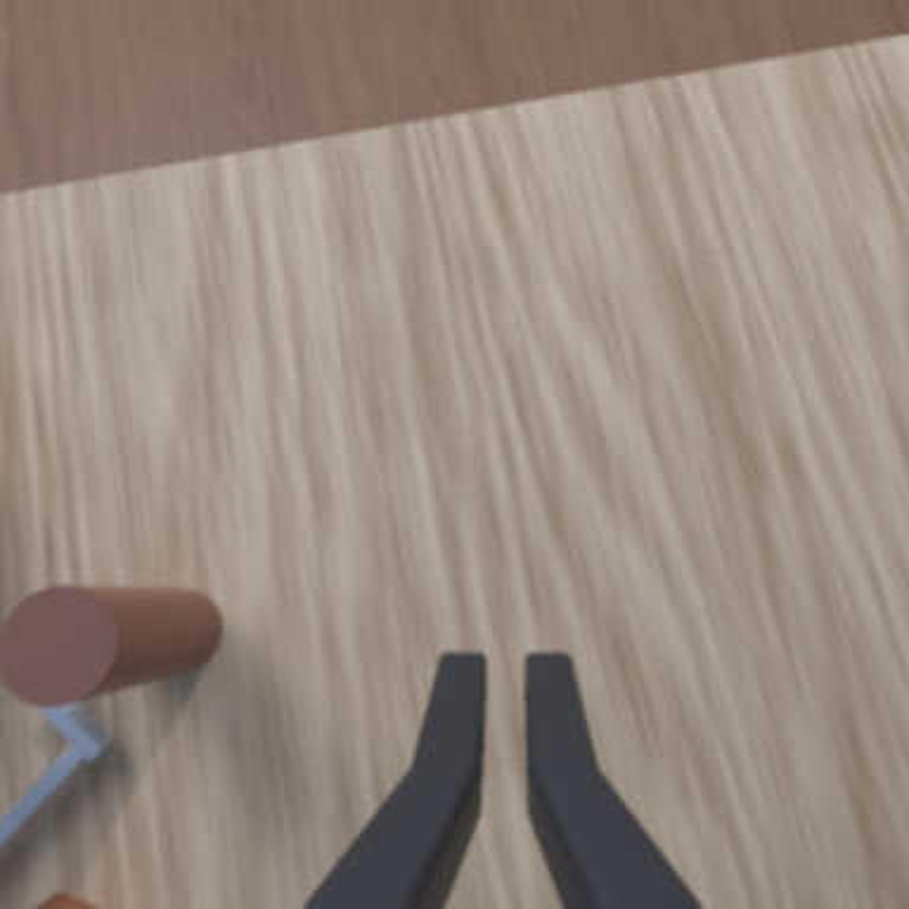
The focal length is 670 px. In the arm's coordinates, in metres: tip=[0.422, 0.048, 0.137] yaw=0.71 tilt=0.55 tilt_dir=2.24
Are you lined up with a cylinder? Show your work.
Cylinder: at (102, 640)
Where the gripper would land: (499, 643)
Error right in the image ≈ -0.099 m
Error up in the image ≈ 0.005 m
Image right, in the arm's axes = (cos(yaw), sin(yaw)) = (cos(0.71), sin(0.71)) = (0.758, 0.652)
Image up, in the arm's axes = (-sin(yaw), cos(yaw)) = (-0.652, 0.758)
Move = error right * image right + error up * image up = -0.099 * (0.758, 0.652) + 0.005 * (-0.652, 0.758) = (-0.078, -0.061) m
New position = tip + move = (0.422, 0.048) + (-0.078, -0.061) = (0.344, -0.013) m
Distance to move = sqrt((-0.078)^2 + (-0.061)^2) = 0.099 m
Lined up (within 0.02 m)? 0.099 >= 0.02, so no
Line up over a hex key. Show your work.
Hex key: at (36, 796)
Where the gripper would land: (499, 643)
Error right in the image ≈ -0.145 m
Error up in the image ≈ -0.046 m
Image right, in the arm's axes = (cos(yaw), sin(yaw)) = (cos(0.71), sin(0.71)) = (0.758, 0.652)
Image up, in the arm's axes = (-sin(yaw), cos(yaw)) = (-0.652, 0.758)
Move = error right * image right + error up * image up = -0.145 * (0.758, 0.652) + (-0.046) * (-0.652, 0.758) = (-0.080, -0.129) m
New position = tip + move = (0.422, 0.048) + (-0.080, -0.129) = (0.342, -0.081) m
Distance to move = sqrt((-0.080)^2 + (-0.129)^2) = 0.152 m
Lined up already (within 0.02 m)? 0.152 >= 0.02, so no
